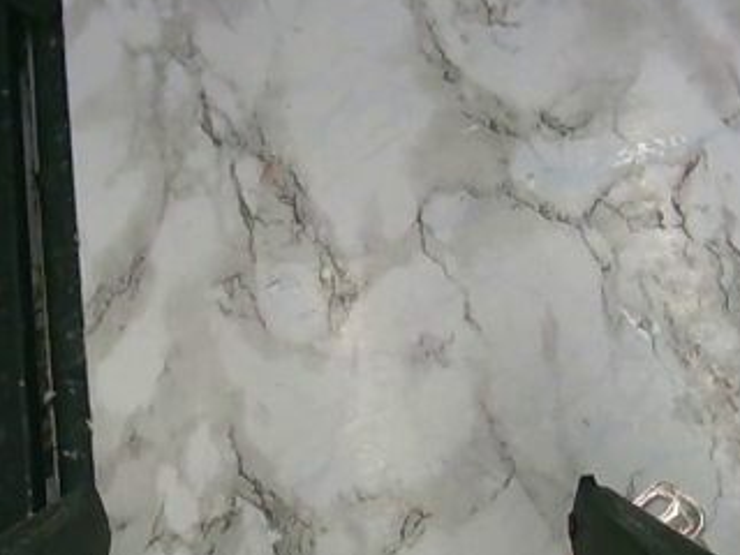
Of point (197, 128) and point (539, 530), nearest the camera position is point (539, 530).
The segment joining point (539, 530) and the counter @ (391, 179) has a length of 14.4 centimetres.
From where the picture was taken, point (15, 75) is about 45.0 centimetres away.
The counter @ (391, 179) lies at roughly 35.3 centimetres from the camera.
